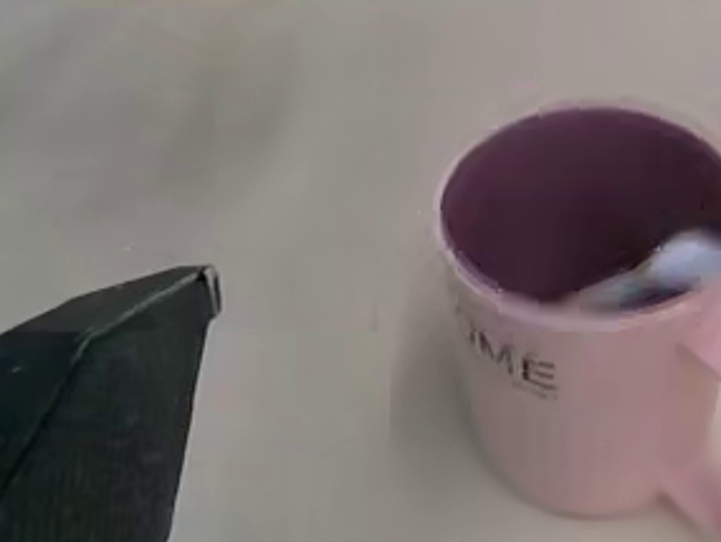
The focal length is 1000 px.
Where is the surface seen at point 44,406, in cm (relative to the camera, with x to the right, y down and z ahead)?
(-2.1, 0.9, 7.3)

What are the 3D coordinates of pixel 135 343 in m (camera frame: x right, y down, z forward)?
(-0.018, 0.006, 0.087)

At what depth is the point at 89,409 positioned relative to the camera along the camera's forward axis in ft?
0.254

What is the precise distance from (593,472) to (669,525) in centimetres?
3.6

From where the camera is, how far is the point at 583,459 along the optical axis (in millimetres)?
262

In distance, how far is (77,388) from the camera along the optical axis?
76 millimetres

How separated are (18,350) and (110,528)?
0.049ft

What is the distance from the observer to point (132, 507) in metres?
0.085

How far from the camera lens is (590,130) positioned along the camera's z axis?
0.864 feet

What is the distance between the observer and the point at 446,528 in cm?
29.8

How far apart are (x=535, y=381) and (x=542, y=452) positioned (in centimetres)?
3.4

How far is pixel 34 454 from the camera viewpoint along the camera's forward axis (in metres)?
0.069

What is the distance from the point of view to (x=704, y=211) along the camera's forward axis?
0.825ft

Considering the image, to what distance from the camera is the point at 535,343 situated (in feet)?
0.747

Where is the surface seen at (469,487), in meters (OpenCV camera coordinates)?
(0.033, 0.065, 0.305)
